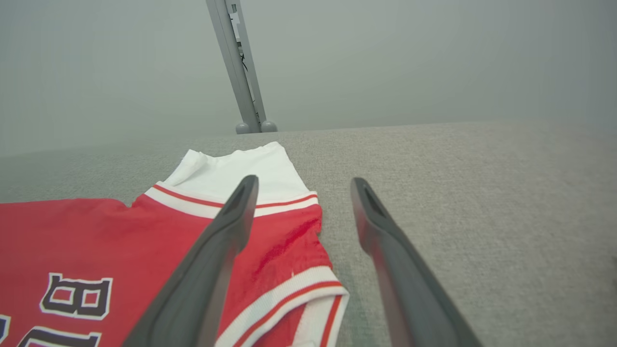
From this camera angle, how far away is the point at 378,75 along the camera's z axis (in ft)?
1.696

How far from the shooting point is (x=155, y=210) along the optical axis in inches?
7.87

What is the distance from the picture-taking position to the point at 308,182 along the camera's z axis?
0.730ft

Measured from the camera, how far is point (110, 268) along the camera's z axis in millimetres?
161

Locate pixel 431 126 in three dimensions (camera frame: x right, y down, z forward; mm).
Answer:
(161, -60, 306)

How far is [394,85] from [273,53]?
0.277 meters

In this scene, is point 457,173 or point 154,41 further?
point 154,41

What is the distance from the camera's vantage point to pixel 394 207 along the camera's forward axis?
0.615 feet

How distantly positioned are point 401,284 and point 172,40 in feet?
2.061

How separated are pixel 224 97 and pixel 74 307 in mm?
516

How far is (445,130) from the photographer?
29.1 cm

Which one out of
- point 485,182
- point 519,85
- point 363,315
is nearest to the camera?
point 363,315

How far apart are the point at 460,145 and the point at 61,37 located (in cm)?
82.2

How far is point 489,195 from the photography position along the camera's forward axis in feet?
0.622

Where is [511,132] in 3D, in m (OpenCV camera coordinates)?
(0.239, -0.047, 0.270)

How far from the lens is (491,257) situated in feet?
0.486

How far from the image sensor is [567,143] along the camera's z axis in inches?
9.46

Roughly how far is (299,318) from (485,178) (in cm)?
19.6

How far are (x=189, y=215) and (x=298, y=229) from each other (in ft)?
0.313

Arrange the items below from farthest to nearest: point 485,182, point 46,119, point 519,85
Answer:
point 46,119
point 519,85
point 485,182

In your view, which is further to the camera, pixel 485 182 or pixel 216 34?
pixel 216 34

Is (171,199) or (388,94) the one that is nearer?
(171,199)

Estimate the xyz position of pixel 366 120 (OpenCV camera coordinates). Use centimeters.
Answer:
(14.5, -12.7, 58.6)
